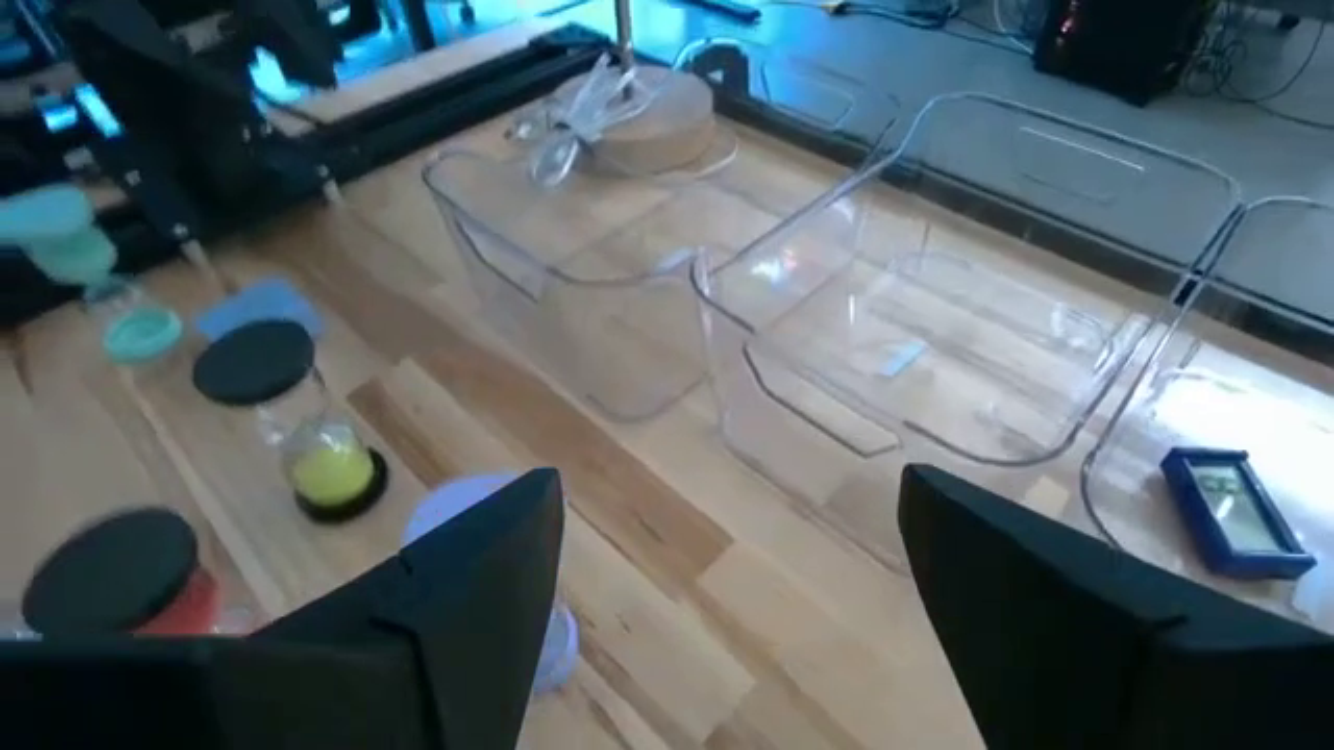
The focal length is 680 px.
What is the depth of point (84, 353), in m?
0.424
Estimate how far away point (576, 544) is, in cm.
32.6
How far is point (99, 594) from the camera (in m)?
0.207
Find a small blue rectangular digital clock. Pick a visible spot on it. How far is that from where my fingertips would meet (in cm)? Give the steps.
Where the fingertips would meet: pixel (745, 489), depth ≈ 10.9 cm
Small blue rectangular digital clock: pixel (1247, 548), depth ≈ 30.2 cm
Forward = object depth − fingertip depth = 30.2 − 10.9 = 19.3 cm
Right of the fingertips ≈ 24.6 cm
Down from the fingertips ≈ 6.1 cm
Total distance = √(forward² + right² + down²) = √(19.3² + 24.6² + 6.1²) = 31.9 cm
